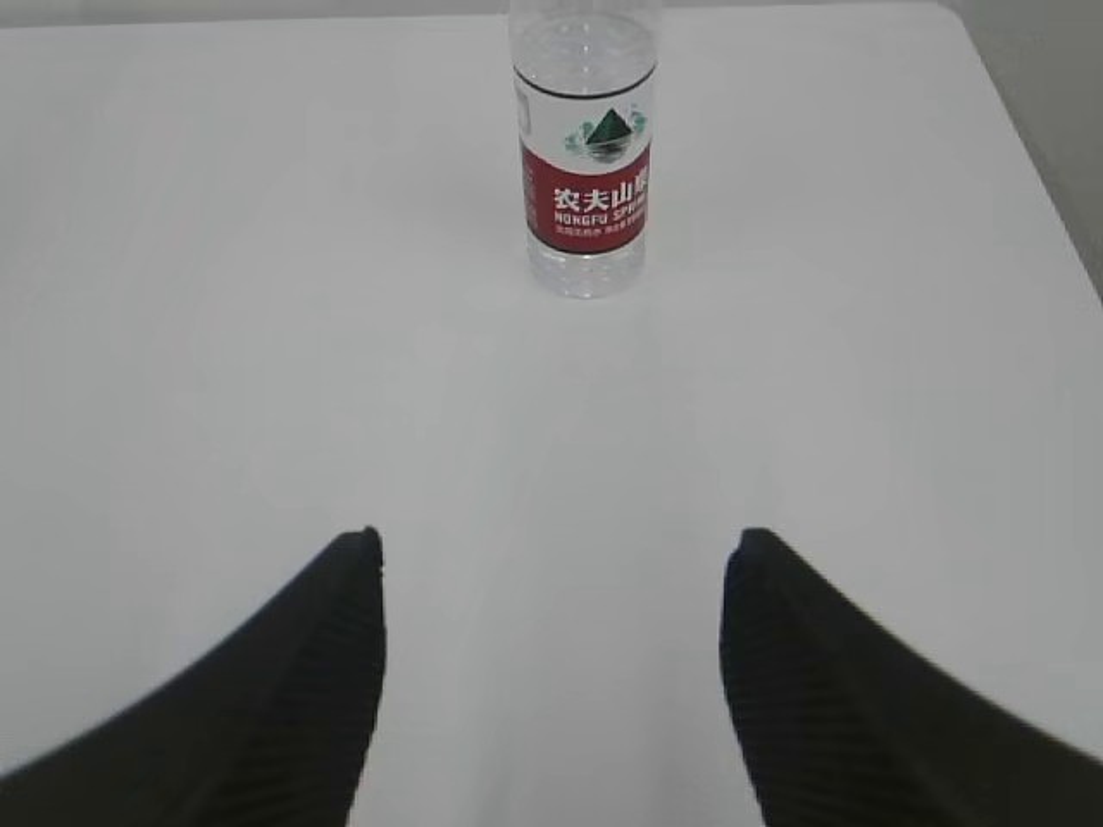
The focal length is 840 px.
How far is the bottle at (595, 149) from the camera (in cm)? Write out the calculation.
Real span ≈ 5.9 cm
Opposite edges: (521, 149), (650, 149)
Apparent span = 650 - 521 = 129 px
Distance from the camera = focal length · real span / apparent span = 840 · 5.9 / 129 = 38.4 cm
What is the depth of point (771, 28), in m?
0.587
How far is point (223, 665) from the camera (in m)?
0.082
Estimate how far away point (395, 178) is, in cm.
50.5
